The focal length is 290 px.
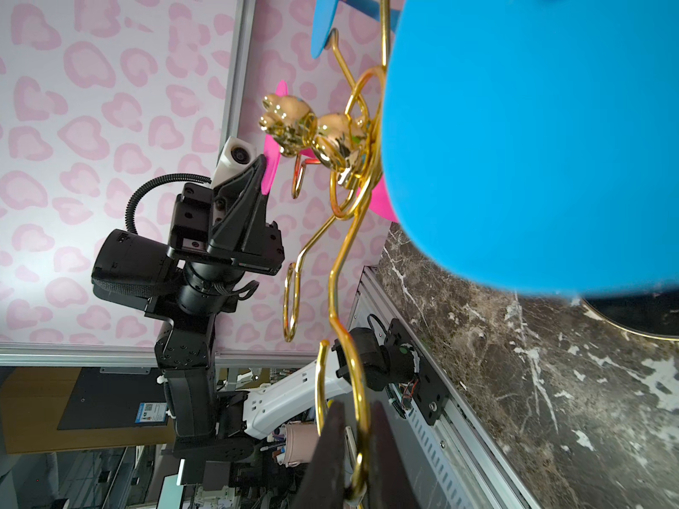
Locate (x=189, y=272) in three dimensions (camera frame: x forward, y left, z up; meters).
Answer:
(0.300, 0.153, -0.017)

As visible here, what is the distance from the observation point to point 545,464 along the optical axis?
0.977 ft

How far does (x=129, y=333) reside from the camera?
0.712 m

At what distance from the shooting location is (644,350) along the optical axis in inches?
9.25

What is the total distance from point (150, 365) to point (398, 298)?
0.621 m

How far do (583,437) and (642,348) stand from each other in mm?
101

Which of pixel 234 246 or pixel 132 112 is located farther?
pixel 132 112

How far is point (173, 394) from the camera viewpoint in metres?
0.398

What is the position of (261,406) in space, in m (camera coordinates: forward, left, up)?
(0.488, 0.130, -0.241)

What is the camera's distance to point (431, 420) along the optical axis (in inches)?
17.89

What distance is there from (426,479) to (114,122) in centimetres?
81.4

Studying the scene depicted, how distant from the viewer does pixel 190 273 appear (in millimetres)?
297

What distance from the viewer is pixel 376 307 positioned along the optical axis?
0.708 m

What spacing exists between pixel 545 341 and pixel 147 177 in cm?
73.4

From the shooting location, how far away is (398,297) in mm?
619

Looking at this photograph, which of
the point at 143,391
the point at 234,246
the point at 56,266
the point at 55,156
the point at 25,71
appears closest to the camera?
the point at 234,246

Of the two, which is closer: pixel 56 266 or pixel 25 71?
pixel 25 71

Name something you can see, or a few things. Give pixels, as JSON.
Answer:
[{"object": "small shiny gold figurine", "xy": [313, 131]}]
